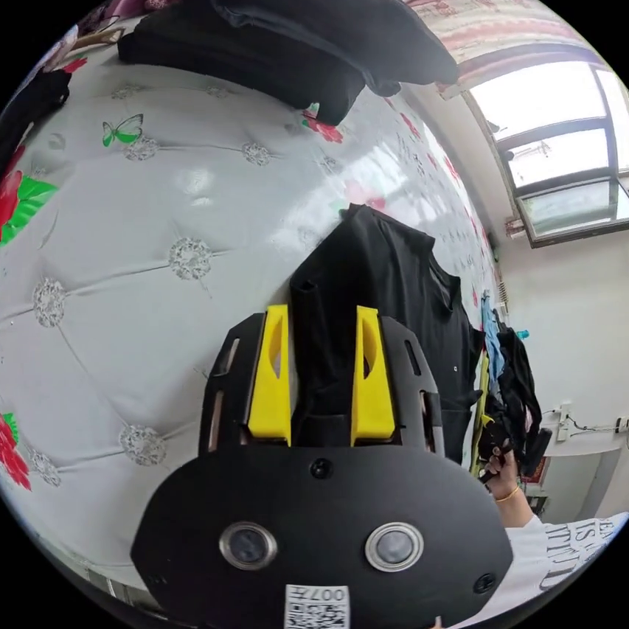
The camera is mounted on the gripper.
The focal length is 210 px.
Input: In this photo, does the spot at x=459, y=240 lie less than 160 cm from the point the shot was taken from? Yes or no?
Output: Yes.
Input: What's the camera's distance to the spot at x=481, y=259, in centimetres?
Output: Approximately 100.2 cm.
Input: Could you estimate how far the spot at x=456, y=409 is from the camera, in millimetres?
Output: Approximately 402 mm.
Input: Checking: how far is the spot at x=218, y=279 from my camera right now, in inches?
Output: Approximately 6.2 in.
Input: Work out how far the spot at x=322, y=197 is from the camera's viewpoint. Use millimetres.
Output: Approximately 236 mm.
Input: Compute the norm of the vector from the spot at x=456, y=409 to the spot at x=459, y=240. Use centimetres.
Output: Approximately 61.2 cm.
